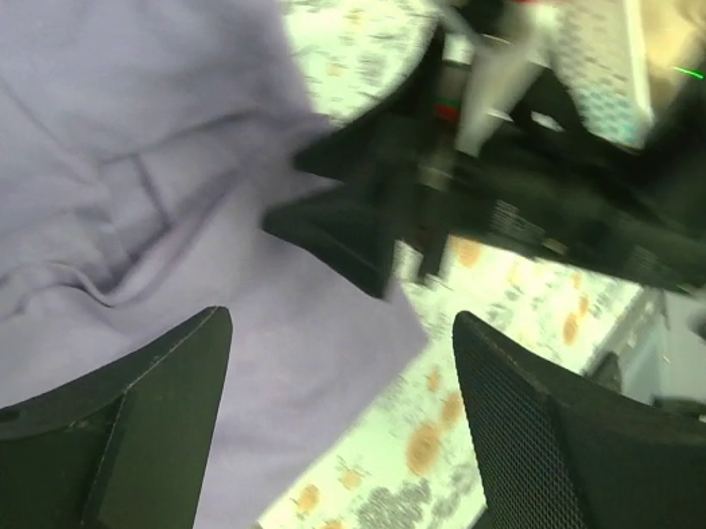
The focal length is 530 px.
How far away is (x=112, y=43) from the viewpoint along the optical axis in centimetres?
23.9

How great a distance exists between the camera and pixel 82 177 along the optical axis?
234 mm

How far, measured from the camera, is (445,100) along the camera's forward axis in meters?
0.201

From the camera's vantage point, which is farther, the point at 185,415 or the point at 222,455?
the point at 222,455

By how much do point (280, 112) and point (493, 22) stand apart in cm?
17.0

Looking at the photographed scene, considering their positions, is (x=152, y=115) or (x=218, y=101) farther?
(x=218, y=101)

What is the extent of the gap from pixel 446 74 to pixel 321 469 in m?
0.256

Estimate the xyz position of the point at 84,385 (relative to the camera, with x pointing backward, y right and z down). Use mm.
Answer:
(-87, -45, 20)

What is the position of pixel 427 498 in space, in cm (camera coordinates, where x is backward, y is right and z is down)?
(-42.6, 6.0, 18.7)

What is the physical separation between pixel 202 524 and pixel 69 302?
126mm

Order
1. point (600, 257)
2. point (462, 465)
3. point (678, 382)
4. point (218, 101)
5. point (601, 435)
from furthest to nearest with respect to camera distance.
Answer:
1. point (678, 382)
2. point (462, 465)
3. point (218, 101)
4. point (600, 257)
5. point (601, 435)

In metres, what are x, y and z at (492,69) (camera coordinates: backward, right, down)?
(-0.174, 0.046, -0.065)

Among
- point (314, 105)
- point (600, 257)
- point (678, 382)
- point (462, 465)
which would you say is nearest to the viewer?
point (600, 257)

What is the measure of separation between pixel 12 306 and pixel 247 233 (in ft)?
0.387

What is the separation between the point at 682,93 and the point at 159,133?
0.219m

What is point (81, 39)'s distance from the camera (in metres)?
0.230

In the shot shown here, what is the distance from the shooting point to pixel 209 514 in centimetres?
26.3

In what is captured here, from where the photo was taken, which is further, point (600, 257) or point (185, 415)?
point (600, 257)

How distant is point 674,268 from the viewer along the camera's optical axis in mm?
206

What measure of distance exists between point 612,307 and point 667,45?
310mm

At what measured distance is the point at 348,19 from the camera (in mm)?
338

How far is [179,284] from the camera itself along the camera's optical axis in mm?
269

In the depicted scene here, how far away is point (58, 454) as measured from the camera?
6.2 centimetres
